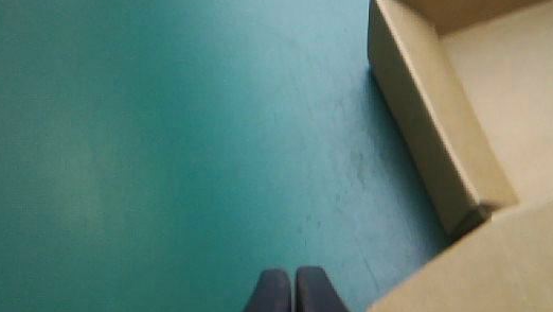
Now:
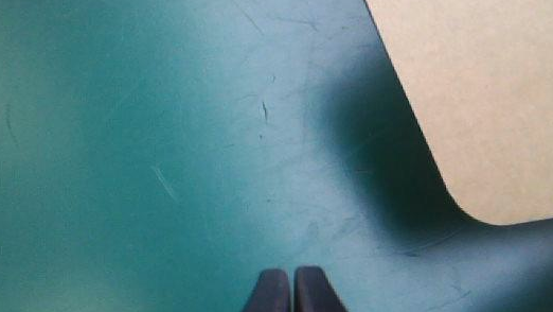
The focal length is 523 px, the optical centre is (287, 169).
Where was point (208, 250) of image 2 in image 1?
out of view
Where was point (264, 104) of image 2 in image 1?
out of view
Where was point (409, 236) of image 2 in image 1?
out of view
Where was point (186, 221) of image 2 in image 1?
out of view
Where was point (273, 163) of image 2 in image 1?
out of view
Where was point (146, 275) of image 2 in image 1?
out of view
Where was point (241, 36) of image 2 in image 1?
out of view
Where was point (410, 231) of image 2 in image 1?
out of view
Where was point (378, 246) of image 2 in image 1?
out of view
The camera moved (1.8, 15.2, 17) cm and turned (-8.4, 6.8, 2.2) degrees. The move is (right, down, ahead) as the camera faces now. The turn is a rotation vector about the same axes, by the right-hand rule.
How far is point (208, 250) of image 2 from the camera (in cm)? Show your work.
In image 1: out of view, so can't triangulate
Depth by eye ~ 22.0 cm
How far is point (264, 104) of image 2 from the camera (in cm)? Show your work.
In image 1: out of view, so can't triangulate
Depth by eye ~ 23.3 cm
